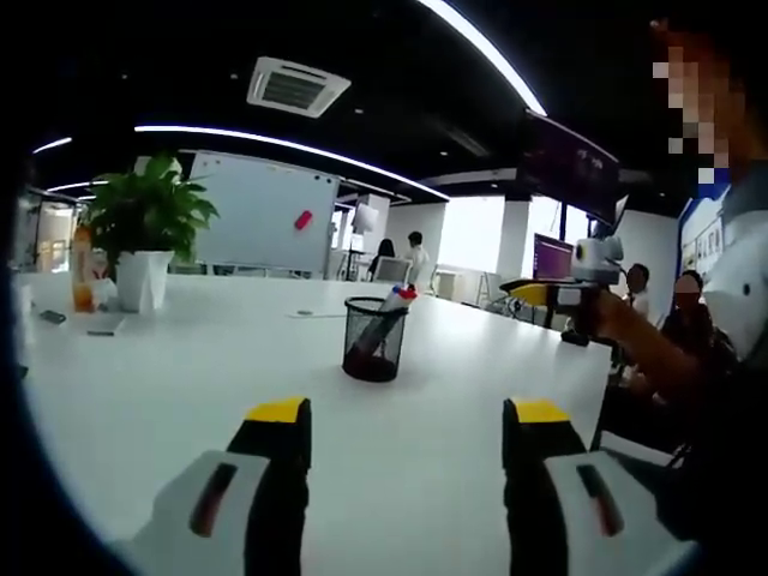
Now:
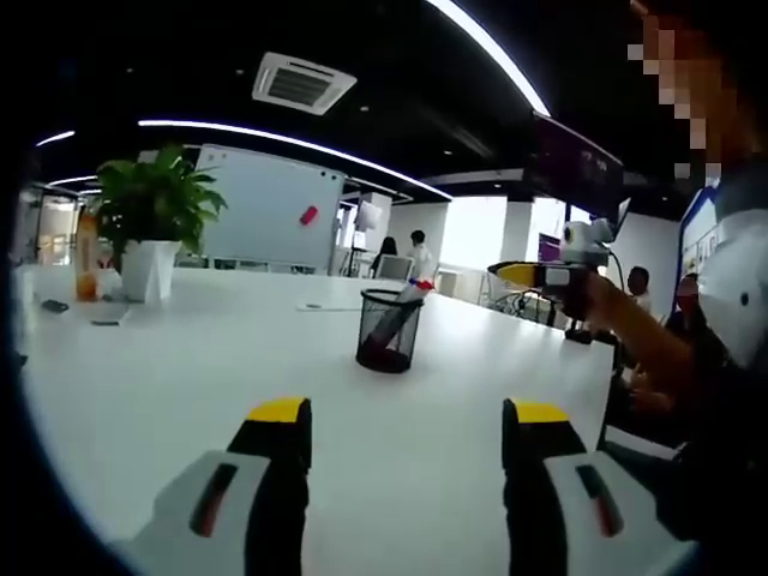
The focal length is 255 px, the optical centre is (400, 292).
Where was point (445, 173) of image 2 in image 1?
[442, 174]
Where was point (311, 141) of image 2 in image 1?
[306, 143]
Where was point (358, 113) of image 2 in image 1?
[353, 115]
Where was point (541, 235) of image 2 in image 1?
[537, 235]
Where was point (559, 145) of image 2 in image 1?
[554, 144]
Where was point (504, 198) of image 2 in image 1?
[502, 198]
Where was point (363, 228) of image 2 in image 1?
[360, 230]
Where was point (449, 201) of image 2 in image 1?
[446, 201]
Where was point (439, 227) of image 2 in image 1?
[437, 228]
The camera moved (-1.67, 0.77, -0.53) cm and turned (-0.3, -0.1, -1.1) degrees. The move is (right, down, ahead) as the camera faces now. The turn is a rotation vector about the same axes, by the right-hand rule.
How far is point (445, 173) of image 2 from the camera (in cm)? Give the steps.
In image 1: (442, 174)
Lens distortion: too large to triangulate
Depth by eye ≈ 476.6 cm
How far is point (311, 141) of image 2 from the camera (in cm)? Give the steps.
In image 1: (306, 143)
Lens distortion: too large to triangulate
Depth by eye ≈ 348.8 cm
